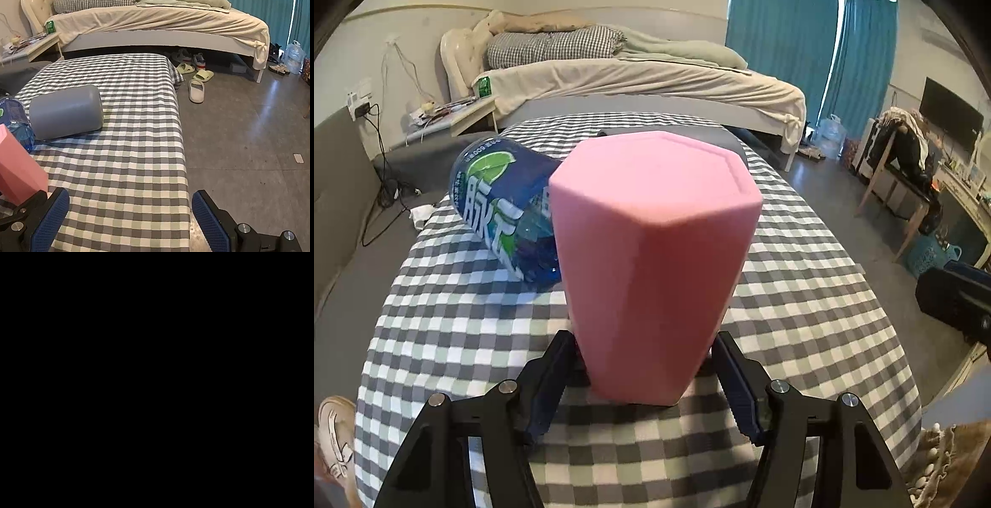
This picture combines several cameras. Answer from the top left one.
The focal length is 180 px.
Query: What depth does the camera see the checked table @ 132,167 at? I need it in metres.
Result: Looks like 0.216 metres.
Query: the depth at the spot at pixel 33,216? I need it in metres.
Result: It's roughly 0.066 metres from the lens.
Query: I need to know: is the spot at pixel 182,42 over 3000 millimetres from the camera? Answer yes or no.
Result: No
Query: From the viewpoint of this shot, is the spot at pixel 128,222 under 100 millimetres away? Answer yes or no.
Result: No
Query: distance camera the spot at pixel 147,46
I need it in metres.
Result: The camera is 1.633 metres from the spot at pixel 147,46.
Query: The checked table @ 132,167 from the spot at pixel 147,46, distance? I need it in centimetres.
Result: That's roughly 164.3 centimetres.
